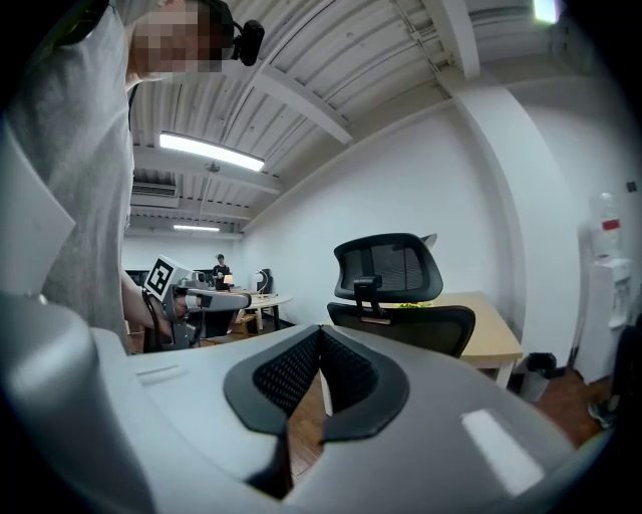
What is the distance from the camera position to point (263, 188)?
100.55 inches

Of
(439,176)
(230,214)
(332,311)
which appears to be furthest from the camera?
(230,214)

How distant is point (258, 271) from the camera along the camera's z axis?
3369 mm

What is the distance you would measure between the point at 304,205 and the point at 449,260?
2146mm

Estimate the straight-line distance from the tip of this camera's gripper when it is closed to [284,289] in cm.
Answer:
291.2

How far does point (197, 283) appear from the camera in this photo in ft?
0.80

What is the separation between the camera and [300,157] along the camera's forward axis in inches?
88.41

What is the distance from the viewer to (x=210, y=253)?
4026 mm

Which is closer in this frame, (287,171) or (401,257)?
(401,257)

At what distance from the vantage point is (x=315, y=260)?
226.2cm

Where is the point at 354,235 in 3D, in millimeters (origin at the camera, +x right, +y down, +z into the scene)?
(397, -214, 1794)

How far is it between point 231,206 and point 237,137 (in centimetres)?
231.0

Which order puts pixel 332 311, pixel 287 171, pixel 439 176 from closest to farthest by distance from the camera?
pixel 332 311 → pixel 439 176 → pixel 287 171

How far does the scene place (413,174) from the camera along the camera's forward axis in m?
1.29

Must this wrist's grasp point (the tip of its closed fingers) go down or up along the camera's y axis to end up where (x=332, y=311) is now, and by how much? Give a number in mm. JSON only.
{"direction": "down", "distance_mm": 175}

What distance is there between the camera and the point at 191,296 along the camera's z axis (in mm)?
199

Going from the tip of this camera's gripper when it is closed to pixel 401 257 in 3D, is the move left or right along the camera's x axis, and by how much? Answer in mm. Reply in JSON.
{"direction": "right", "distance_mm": 212}

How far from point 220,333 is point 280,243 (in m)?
2.83

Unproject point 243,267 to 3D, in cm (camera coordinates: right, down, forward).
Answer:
(-249.8, 46.0, 451.0)

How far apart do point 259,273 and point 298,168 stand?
2.39 metres

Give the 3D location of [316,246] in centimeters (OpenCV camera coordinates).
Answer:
(-7.7, -10.0, 225.6)

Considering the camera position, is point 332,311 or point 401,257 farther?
point 332,311

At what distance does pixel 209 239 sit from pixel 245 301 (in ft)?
16.63

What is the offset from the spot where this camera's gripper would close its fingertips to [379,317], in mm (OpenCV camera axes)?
(169, 127, 283)

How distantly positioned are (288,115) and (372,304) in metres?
2.16

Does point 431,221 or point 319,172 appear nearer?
point 431,221

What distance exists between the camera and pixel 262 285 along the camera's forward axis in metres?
3.21
